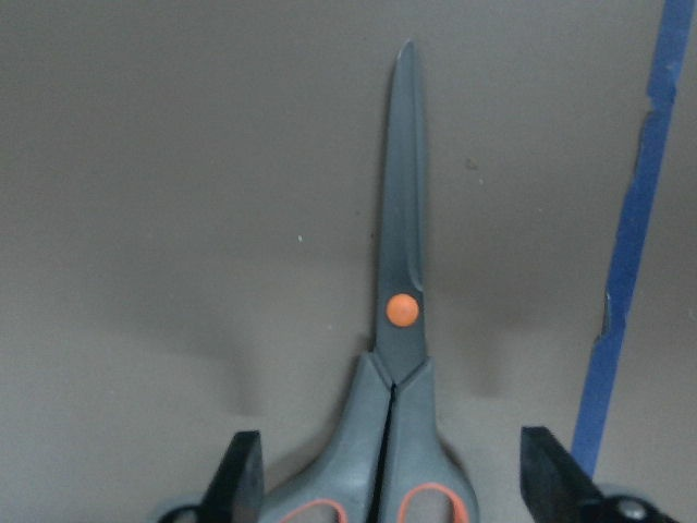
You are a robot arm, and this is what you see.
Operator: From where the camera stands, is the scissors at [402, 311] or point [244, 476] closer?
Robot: Point [244, 476]
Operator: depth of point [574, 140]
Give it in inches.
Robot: 6.3 in
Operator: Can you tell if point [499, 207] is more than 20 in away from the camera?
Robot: Nope
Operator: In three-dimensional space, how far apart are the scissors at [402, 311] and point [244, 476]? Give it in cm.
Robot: 6.5 cm
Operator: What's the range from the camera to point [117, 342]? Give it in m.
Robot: 0.160 m
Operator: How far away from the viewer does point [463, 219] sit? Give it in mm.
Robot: 162 mm
